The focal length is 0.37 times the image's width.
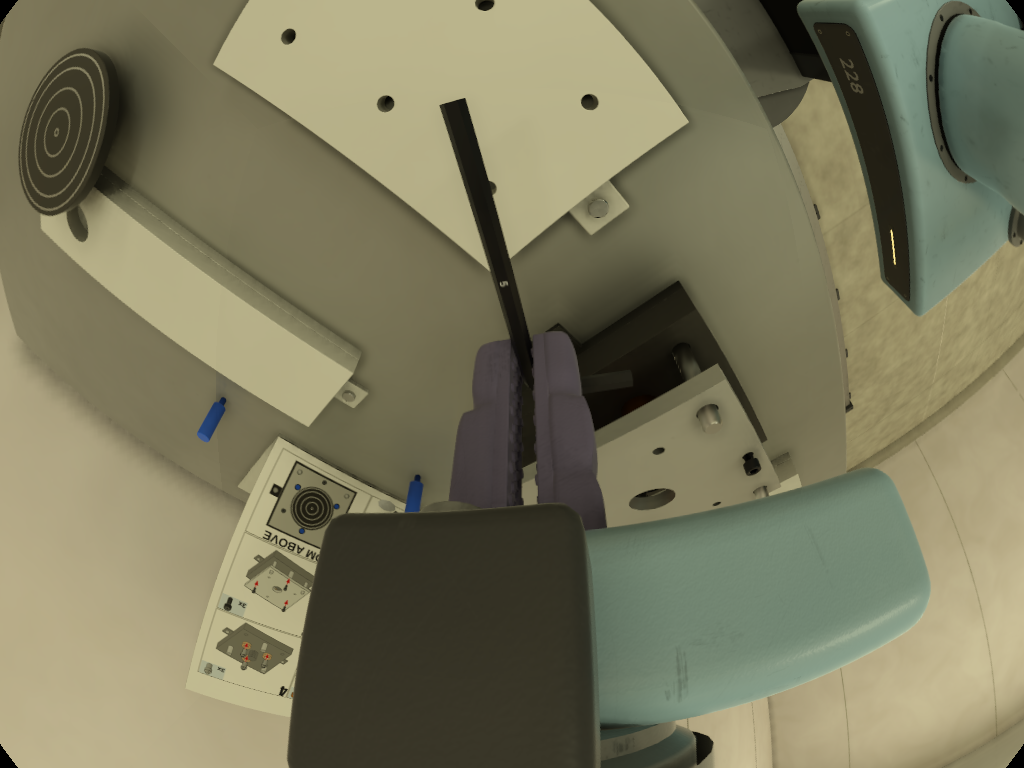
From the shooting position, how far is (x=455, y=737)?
0.022m

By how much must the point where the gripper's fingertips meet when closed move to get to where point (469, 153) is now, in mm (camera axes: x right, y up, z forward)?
(-11, 41, -48)

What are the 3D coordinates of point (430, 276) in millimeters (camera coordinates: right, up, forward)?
(-43, 56, 188)

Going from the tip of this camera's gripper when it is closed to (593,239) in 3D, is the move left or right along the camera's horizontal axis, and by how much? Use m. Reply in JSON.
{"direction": "right", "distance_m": 0.038}

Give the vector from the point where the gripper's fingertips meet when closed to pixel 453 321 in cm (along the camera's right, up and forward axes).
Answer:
(-3.5, 2.7, 9.1)

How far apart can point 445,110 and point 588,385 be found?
0.299 ft

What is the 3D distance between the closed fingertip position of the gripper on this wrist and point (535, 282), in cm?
8.5

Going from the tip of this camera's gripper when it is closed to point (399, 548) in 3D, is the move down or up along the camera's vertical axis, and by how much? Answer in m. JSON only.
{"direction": "down", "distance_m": 0.026}

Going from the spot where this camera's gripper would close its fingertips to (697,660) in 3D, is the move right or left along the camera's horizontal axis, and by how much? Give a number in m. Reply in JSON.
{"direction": "right", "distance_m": 0.022}

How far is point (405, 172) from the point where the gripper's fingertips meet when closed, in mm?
90

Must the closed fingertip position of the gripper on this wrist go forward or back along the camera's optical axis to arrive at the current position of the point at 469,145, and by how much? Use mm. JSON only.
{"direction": "back", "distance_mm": 49}

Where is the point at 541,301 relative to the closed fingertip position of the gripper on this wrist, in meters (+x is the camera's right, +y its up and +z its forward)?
(0.014, 0.036, 0.081)

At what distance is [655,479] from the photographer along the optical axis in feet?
0.652

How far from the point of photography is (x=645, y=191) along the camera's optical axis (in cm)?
15.2

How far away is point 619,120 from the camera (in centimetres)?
11.5

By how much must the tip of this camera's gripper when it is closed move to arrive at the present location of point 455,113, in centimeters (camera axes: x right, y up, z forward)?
(-1.4, 4.8, -5.5)

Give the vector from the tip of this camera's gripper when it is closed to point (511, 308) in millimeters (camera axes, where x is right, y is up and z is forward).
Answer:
(-2, 12, -18)

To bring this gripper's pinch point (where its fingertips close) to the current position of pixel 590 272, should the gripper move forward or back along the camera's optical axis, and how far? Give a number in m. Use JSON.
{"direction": "forward", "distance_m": 0.067}
